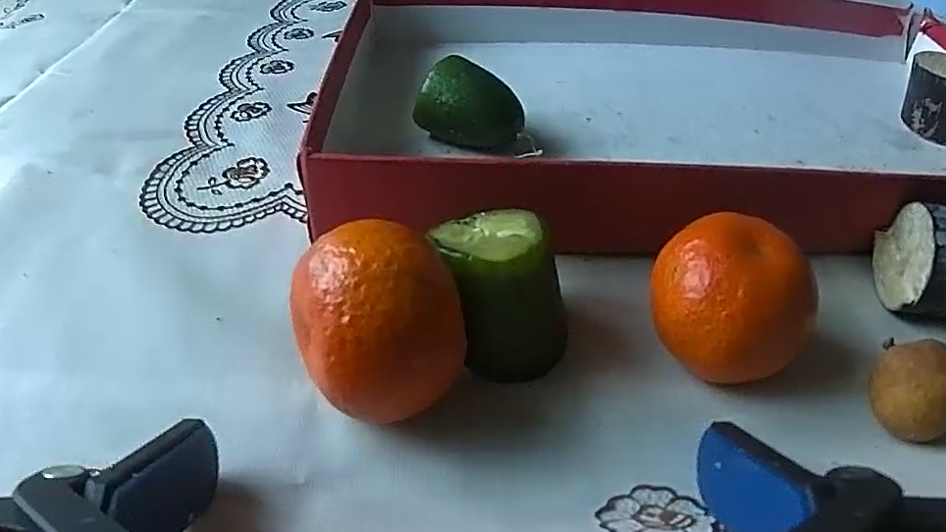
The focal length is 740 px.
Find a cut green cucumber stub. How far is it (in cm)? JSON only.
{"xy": [499, 256], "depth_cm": 17.1}
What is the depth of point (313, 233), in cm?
21.7
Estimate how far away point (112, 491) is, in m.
0.099
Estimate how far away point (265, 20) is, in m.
0.410
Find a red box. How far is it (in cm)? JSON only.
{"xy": [673, 106], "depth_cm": 30.5}
